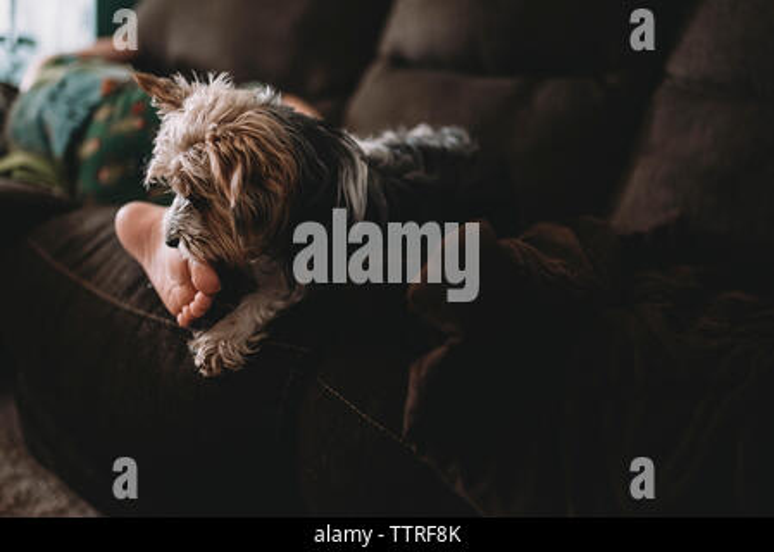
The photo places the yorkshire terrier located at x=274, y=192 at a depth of 41.1 inches.
